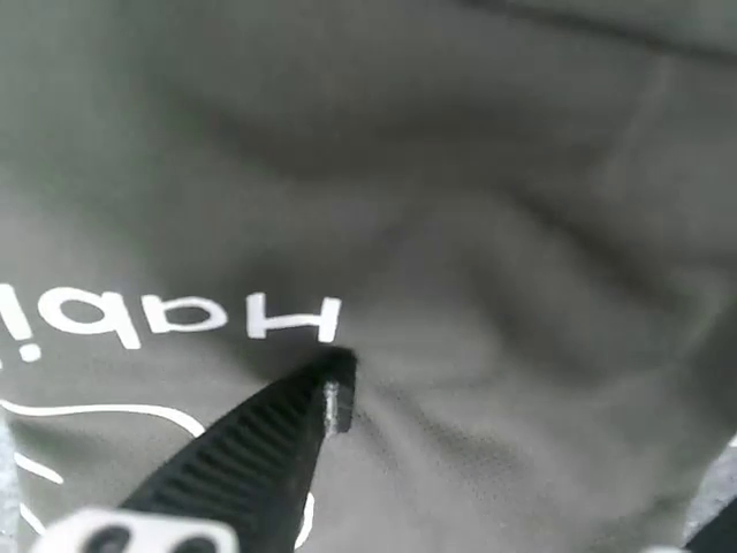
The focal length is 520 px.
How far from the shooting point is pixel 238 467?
91 mm

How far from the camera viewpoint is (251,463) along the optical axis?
0.092m

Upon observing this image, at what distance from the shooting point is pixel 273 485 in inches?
3.51

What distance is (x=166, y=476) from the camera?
85mm

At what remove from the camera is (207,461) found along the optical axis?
0.295ft

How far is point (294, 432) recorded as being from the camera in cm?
10.0
